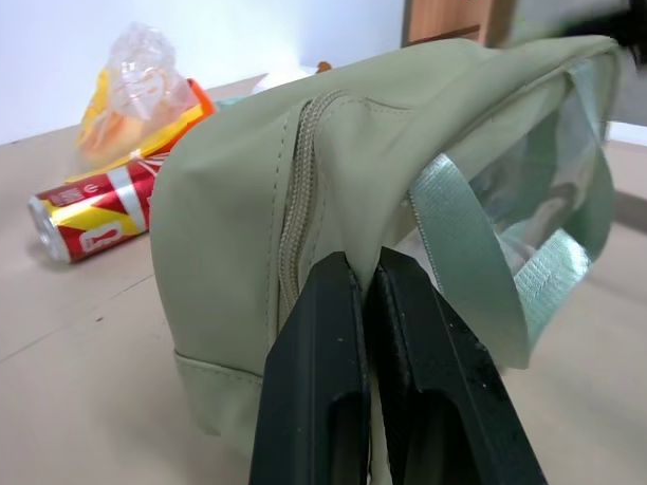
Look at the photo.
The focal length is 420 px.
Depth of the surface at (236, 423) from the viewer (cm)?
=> 14.7 centimeters
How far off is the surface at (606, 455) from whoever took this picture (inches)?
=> 7.7 inches
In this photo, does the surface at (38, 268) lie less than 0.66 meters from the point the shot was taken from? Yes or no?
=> yes
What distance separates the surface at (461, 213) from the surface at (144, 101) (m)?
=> 0.323 meters
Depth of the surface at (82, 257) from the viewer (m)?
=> 0.302 meters
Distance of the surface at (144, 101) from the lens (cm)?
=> 34.4 centimeters
